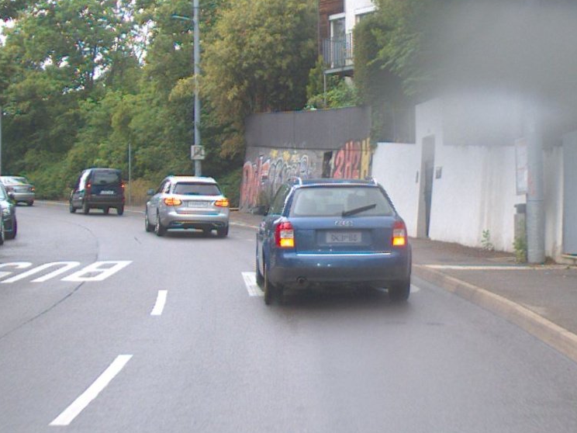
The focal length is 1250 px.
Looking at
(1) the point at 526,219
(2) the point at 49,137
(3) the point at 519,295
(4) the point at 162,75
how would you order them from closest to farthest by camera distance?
(3) the point at 519,295 < (1) the point at 526,219 < (4) the point at 162,75 < (2) the point at 49,137

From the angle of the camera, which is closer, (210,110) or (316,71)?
(316,71)

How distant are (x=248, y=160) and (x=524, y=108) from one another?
29.5 metres

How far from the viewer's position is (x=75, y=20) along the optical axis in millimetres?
76756

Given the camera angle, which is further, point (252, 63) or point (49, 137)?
point (49, 137)

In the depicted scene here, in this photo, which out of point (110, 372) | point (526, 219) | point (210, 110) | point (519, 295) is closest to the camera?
point (110, 372)

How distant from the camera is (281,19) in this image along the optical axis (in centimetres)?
4798

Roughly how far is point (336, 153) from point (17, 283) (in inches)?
819

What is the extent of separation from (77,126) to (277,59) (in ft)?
107

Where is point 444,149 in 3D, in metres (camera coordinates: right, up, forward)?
(3.49, 1.42, 27.77)

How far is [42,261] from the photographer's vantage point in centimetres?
2272

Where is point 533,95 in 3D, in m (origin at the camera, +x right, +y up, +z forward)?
(3.93, 1.85, 19.77)

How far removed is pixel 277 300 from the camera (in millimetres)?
14375

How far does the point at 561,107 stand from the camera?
788 inches

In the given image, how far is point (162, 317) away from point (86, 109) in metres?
60.3

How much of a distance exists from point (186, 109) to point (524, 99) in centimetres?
3640

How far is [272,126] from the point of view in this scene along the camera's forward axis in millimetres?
46368

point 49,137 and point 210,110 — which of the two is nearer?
point 210,110

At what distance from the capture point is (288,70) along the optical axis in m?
49.6

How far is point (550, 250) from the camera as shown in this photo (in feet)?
66.3

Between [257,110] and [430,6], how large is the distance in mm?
26435

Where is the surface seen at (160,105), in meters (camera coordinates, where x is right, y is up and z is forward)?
(-6.37, 5.32, 63.65)

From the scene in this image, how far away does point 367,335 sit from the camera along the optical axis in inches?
471
